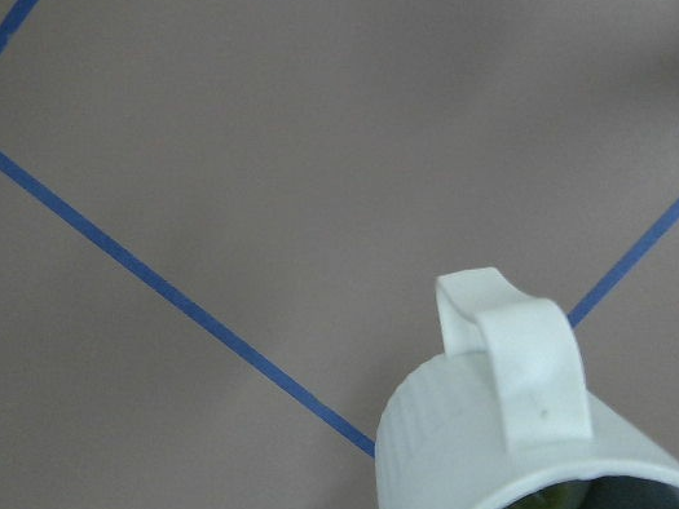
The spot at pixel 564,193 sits 15.2 in from the camera.
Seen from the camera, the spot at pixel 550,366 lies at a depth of 5.2 in.
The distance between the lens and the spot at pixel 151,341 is 16.2 in.
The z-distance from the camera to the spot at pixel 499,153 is 15.0 in.
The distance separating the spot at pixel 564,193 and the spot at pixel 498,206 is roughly 1.7 in.
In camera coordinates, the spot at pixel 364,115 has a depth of 14.9 in.
